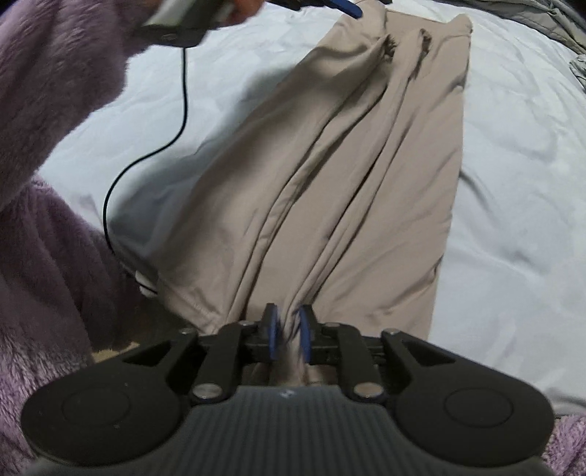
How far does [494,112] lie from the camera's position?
7.83 inches

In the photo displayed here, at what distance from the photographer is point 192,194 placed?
22.3cm

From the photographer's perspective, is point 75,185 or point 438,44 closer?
point 438,44

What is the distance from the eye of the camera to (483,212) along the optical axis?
17.0 centimetres

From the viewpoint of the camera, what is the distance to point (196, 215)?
0.715ft

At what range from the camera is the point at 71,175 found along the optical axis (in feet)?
1.199

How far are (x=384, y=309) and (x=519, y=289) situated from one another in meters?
0.107

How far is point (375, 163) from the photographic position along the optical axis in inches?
7.63

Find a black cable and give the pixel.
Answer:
[146, 157]

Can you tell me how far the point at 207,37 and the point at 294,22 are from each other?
19.0 centimetres

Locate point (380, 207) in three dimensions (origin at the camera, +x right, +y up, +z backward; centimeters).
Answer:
(6.4, 2.8, -18.5)

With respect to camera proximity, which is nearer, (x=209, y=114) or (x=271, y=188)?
(x=271, y=188)

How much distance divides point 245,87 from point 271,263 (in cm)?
23.7

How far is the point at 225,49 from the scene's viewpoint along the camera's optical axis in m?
0.366

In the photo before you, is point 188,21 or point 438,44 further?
point 438,44

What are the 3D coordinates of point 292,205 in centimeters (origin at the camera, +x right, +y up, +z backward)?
(0.2, 3.1, -20.2)

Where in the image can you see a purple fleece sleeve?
[48,109]

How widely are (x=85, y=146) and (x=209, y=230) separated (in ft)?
1.337

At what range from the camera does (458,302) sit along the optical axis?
0.156m
